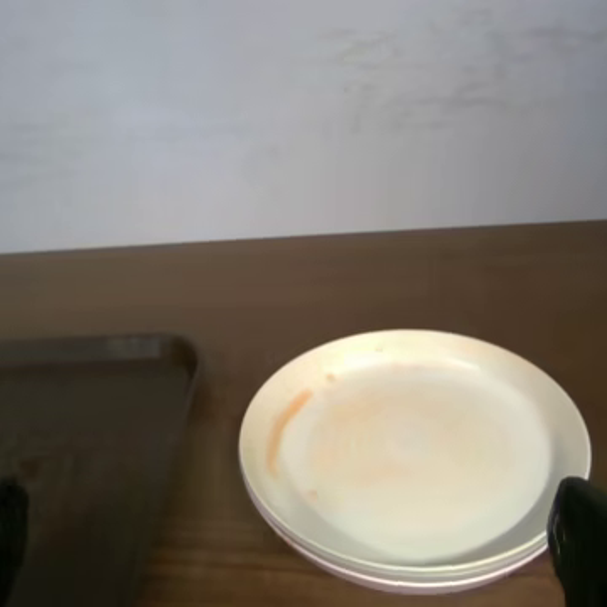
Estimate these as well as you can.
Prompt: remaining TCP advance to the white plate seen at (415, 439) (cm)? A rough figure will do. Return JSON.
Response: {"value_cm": 19}

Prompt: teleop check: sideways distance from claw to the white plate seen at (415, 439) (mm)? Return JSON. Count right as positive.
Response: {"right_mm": 76}

